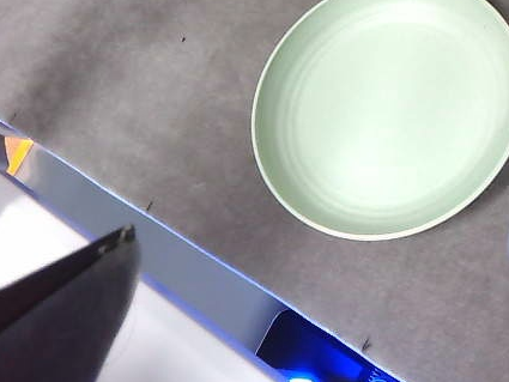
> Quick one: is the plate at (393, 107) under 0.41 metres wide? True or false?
True.
